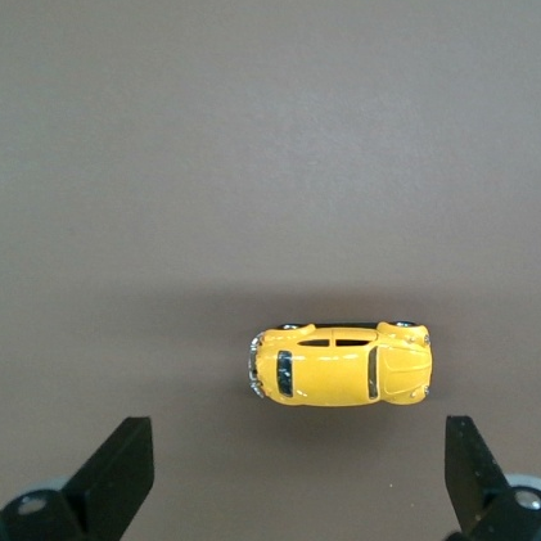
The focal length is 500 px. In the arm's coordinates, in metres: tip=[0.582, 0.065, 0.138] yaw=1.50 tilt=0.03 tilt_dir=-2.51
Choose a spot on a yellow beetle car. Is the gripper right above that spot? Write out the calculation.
Yellow beetle car: at (343, 364)
Going straight down, the gripper lands at: (318, 328)
Error right in the picture ≈ 0.014 m
Error up in the picture ≈ -0.016 m
Picture right, in the arm's axes = (cos(yaw), sin(yaw)) = (cos(1.50), sin(1.50)) = (0.071, 0.997)
Picture up, in the arm's axes = (-sin(yaw), cos(yaw)) = (-0.997, 0.071)
Move = error right × picture right + error up × picture up = 0.014 × (0.071, 0.997) + (-0.016) × (-0.997, 0.071) = (0.017, 0.013) m
Goal = tip + move = (0.582, 0.065) + (0.017, 0.013) = (0.599, 0.078) m
Distance to move = √(0.017² + 0.013²) = 0.021 m
Lined up (within 0.02 m)? 0.021 ≥ 0.02, so no
